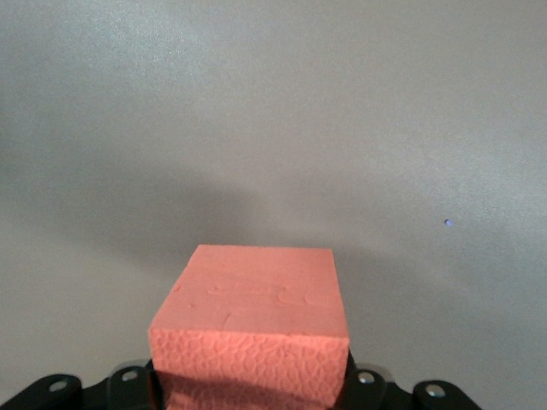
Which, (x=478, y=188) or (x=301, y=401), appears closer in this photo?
(x=301, y=401)

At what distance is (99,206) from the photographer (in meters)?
0.263

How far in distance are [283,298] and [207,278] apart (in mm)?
31

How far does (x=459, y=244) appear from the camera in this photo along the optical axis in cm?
24.9

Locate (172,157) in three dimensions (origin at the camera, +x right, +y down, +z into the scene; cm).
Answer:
(-6.8, -3.2, 25.2)

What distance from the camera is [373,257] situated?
25.6 centimetres

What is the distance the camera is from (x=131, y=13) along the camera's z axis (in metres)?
0.235

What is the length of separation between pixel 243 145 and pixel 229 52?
58mm

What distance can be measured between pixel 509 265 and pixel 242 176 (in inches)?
7.69

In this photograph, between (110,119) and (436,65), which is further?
(110,119)

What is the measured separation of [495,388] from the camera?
0.884 feet

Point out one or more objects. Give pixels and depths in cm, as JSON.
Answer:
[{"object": "orange block", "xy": [249, 349], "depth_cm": 10.7}]

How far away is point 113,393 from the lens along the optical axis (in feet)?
0.342

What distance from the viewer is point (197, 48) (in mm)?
237

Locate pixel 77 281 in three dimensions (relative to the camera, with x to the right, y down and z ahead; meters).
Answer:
(-0.147, 0.057, 0.276)

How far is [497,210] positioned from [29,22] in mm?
329

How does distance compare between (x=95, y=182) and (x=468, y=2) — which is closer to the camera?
(x=468, y=2)

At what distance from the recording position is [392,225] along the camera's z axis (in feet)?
0.822
